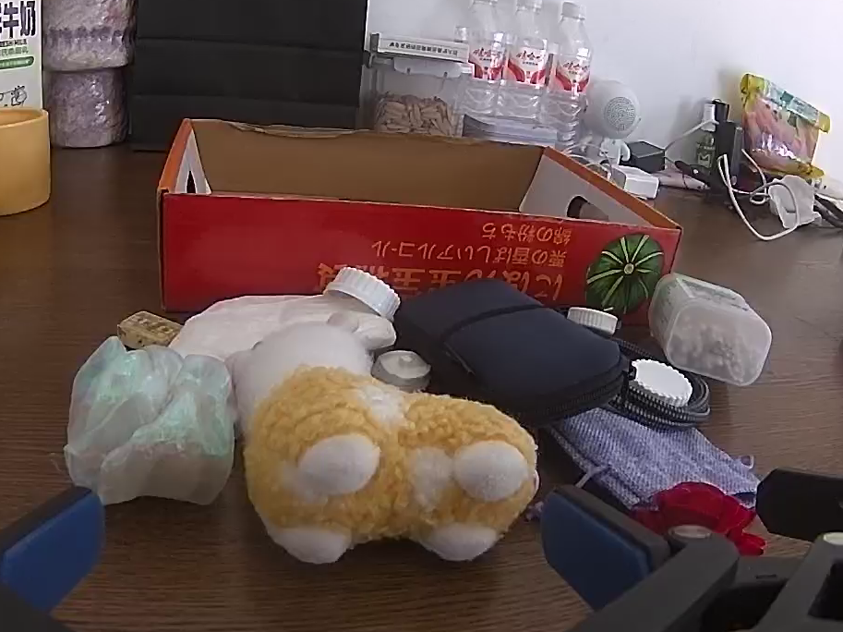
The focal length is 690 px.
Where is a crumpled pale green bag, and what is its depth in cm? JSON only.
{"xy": [142, 427], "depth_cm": 22.6}
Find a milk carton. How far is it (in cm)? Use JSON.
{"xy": [3, 29], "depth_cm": 62.4}
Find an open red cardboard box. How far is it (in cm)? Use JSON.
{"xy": [403, 251], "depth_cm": 39.2}
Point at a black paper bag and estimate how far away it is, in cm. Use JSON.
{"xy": [255, 11], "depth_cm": 70.8}
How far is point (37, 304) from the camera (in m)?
0.39
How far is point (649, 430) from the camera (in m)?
0.31
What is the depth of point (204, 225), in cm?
37.0
